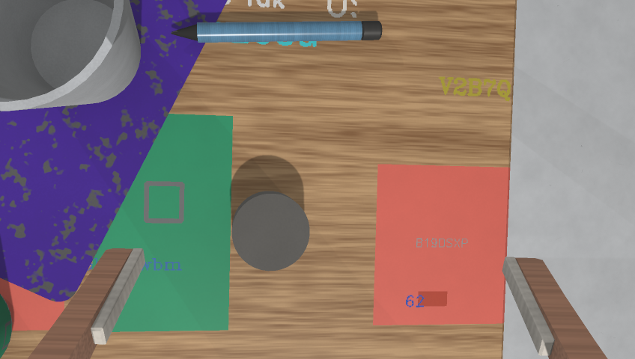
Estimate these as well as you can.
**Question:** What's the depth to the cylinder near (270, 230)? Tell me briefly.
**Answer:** Depth: 283 millimetres.

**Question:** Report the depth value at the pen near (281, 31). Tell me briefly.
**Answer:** Its depth is about 291 millimetres.

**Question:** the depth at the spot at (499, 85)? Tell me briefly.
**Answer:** It's about 319 millimetres away.

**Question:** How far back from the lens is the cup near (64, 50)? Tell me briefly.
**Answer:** Somewhere near 283 millimetres.

